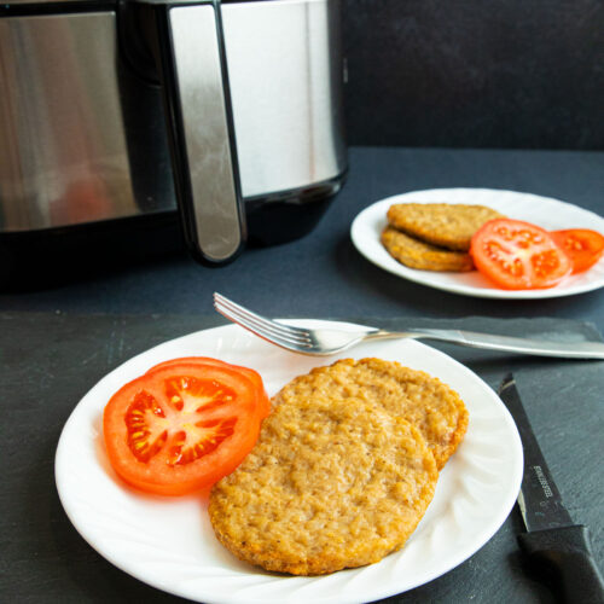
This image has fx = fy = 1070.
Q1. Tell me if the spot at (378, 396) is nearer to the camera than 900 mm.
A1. Yes

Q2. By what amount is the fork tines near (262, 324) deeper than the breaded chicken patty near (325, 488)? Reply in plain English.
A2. The extra depth of the fork tines near (262, 324) over the breaded chicken patty near (325, 488) is 93 mm.

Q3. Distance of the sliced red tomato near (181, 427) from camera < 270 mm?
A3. No

